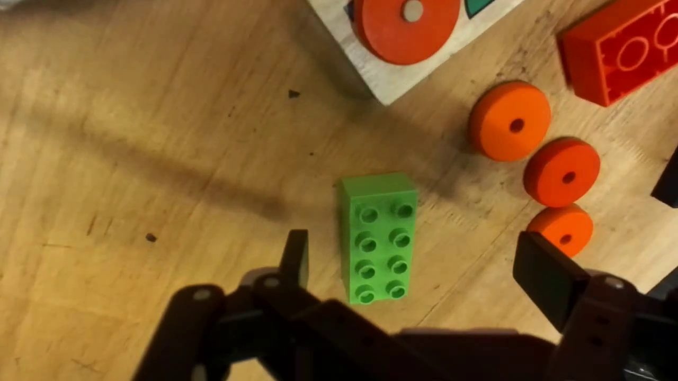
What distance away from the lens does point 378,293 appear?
0.195 meters

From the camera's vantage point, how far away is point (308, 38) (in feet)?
0.481

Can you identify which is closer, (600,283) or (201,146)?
(600,283)

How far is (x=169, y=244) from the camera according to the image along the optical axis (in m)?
0.179

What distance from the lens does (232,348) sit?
0.112 meters

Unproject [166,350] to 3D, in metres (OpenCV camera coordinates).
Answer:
(-0.039, 0.035, 0.087)

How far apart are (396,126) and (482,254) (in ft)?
0.330

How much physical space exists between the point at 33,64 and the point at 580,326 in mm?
183

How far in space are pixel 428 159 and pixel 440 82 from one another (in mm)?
36

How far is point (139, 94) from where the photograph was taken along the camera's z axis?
145 mm

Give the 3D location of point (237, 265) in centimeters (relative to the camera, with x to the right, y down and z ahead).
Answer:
(-5.1, 3.6, 19.2)

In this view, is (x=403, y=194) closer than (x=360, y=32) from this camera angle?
No

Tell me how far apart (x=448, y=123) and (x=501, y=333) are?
4.13 inches

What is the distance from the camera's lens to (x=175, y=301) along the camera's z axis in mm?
105

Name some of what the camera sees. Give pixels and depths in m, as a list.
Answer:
- green block (380, 241): 0.178 m

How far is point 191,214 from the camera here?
173 millimetres

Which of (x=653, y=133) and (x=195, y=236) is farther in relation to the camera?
(x=653, y=133)

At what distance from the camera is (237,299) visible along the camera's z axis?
114mm
